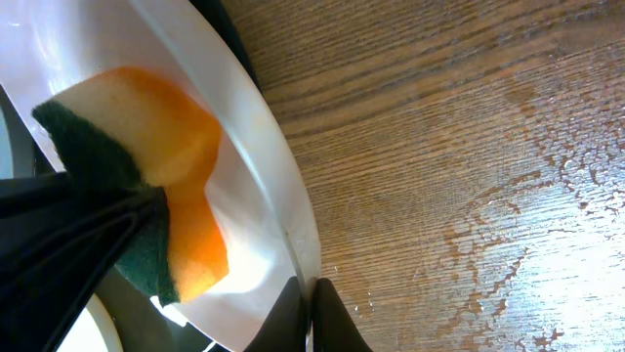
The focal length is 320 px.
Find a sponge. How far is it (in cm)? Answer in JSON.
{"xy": [135, 136], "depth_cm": 9.6}
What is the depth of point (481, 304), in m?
0.168
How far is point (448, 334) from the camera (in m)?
0.177
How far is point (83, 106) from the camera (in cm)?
9.6
